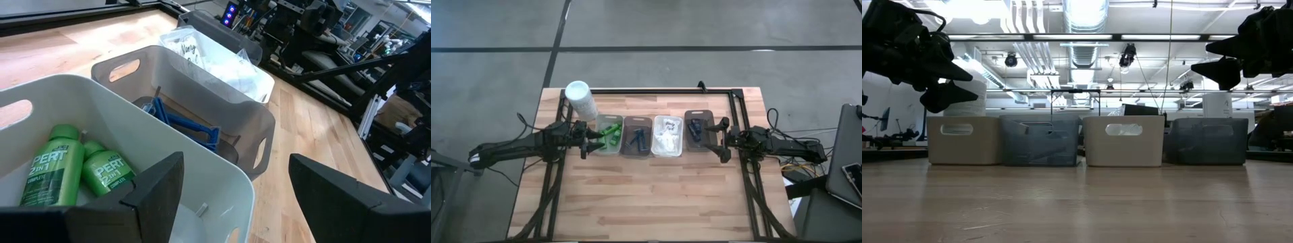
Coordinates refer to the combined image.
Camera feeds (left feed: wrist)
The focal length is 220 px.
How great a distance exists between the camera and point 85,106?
218 millimetres

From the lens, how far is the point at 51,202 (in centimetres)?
17.1

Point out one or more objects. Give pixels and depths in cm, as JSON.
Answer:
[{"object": "green bottles", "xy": [53, 169], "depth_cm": 18.9}]

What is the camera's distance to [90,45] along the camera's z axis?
1.431 feet

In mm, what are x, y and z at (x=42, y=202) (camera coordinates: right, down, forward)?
(-138, 62, 169)

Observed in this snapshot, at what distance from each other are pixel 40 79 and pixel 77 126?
64mm

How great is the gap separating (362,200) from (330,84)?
874mm

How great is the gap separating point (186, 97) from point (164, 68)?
2.49 inches

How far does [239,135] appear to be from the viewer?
1.122ft

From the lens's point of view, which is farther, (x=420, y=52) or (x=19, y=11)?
(x=420, y=52)

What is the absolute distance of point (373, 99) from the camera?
69.6 centimetres

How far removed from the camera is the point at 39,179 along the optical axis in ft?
0.595

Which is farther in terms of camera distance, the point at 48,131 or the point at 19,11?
the point at 19,11

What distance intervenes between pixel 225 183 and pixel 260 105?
151 millimetres

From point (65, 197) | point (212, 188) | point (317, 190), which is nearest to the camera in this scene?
point (317, 190)

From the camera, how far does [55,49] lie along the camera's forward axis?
1.264ft

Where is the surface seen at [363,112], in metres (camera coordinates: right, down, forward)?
(0.500, -0.038, 0.740)

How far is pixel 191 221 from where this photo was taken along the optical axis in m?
0.233
